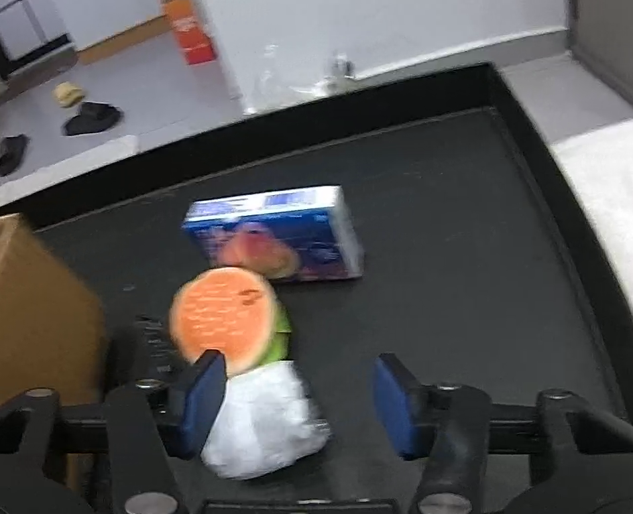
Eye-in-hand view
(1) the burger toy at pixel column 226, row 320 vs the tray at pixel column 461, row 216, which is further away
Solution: tray
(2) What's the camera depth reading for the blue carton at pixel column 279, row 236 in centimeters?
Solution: 21.6
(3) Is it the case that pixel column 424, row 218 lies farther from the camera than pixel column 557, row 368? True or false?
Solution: True.
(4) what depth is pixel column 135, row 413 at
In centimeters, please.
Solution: 8.2
